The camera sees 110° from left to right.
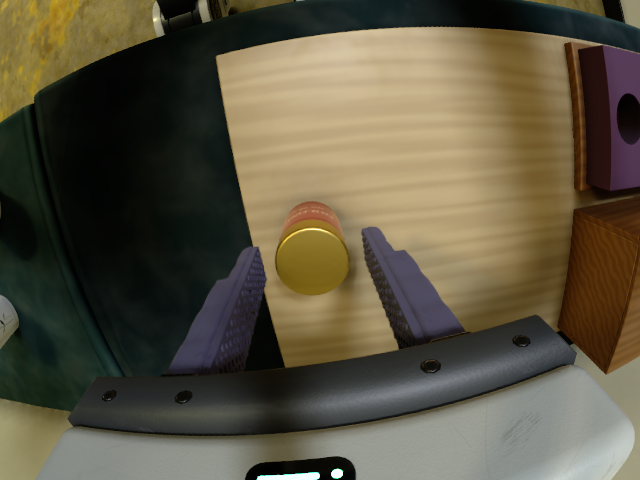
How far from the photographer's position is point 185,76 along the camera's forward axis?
0.23 m

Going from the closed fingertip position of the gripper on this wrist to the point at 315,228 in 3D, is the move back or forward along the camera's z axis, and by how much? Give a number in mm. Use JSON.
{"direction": "back", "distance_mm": 20}

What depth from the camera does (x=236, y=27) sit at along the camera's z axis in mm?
216

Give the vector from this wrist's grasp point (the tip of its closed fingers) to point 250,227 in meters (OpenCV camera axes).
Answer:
(-0.051, -0.019, 0.053)

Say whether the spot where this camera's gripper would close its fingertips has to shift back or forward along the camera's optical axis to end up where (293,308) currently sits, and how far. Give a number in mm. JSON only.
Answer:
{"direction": "forward", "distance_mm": 78}

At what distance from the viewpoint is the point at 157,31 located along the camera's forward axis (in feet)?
1.53

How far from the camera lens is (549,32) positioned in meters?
0.21

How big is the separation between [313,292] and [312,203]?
0.07m

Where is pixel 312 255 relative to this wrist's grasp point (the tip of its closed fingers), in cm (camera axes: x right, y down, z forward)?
(0.0, 0.0, -1.5)

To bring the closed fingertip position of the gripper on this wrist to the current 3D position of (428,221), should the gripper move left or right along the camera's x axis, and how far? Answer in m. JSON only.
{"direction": "right", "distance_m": 0.094}

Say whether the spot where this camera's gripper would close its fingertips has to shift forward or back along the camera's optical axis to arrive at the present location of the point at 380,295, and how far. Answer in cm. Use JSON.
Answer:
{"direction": "back", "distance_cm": 5.0}

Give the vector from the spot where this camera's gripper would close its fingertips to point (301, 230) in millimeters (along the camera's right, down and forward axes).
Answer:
(-6, -15, -20)

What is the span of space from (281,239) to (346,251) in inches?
1.53

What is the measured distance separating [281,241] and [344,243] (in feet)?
0.12

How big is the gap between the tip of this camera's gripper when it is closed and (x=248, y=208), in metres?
0.08

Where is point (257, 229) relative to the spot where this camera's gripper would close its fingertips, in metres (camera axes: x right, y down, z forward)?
(-0.045, -0.018, 0.053)

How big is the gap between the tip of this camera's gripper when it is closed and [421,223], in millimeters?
106

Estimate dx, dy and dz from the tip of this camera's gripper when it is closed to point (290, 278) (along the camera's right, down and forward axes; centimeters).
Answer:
(-1.3, 1.4, -1.1)

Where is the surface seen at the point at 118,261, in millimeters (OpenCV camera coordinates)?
(-192, 20, 276)

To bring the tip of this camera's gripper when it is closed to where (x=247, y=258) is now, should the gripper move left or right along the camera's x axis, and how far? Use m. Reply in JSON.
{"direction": "left", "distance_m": 0.037}
